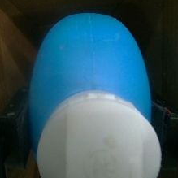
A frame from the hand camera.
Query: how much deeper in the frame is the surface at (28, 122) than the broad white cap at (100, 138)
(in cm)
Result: 2.2 centimeters
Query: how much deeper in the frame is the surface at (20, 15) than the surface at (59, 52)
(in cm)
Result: 5.2 centimeters
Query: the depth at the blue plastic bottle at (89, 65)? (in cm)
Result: 6.8 centimeters
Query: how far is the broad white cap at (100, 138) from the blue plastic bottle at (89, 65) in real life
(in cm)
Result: 2.8 centimeters
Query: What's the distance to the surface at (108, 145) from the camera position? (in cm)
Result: 5.5 centimeters
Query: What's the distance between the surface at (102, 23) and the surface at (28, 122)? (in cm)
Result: 5.5 centimeters
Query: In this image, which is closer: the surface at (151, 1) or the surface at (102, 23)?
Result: the surface at (102, 23)
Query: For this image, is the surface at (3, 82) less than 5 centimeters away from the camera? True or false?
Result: false
